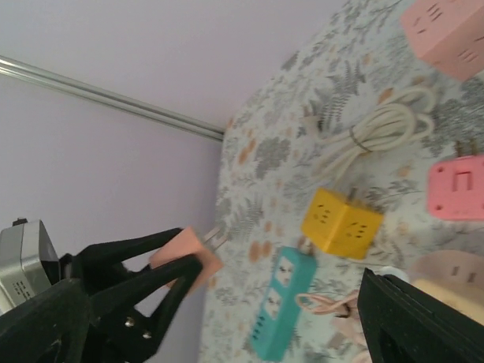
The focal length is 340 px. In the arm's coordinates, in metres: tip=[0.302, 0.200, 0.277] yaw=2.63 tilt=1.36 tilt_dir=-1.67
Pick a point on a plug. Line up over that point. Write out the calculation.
Plug: at (473, 185)
Going straight down, the gripper lands: right of the image
Error right in the image ≈ -0.026 m
Error up in the image ≈ 0.140 m
Image right, in the arm's axes = (cos(yaw), sin(yaw)) = (cos(2.63), sin(2.63)) = (-0.872, 0.490)
Image up, in the arm's axes = (-sin(yaw), cos(yaw)) = (-0.490, -0.872)
Move = error right · image right + error up · image up = -0.026 · (-0.872, 0.490) + 0.140 · (-0.490, -0.872) = (-0.046, -0.135) m
Target = tip + move = (0.302, 0.200) + (-0.046, -0.135) = (0.256, 0.065) m
Length of the move = √((-0.046)² + (-0.135)²) = 0.143 m
Lined up to begin with (within 0.02 m)? 0.143 ≥ 0.02, so no
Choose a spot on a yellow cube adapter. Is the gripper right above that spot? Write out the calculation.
Yellow cube adapter: at (340, 224)
Going straight down, the gripper lands: right of the image
Error right in the image ≈ -0.142 m
Error up in the image ≈ 0.152 m
Image right, in the arm's axes = (cos(yaw), sin(yaw)) = (cos(2.63), sin(2.63)) = (-0.872, 0.490)
Image up, in the arm's axes = (-sin(yaw), cos(yaw)) = (-0.490, -0.872)
Move = error right · image right + error up · image up = -0.142 · (-0.872, 0.490) + 0.152 · (-0.490, -0.872) = (0.049, -0.202) m
Target = tip + move = (0.302, 0.200) + (0.049, -0.202) = (0.351, -0.002) m
Length of the move = √(0.049² + (-0.202)²) = 0.208 m
Lined up (within 0.02 m)? 0.208 ≥ 0.02, so no
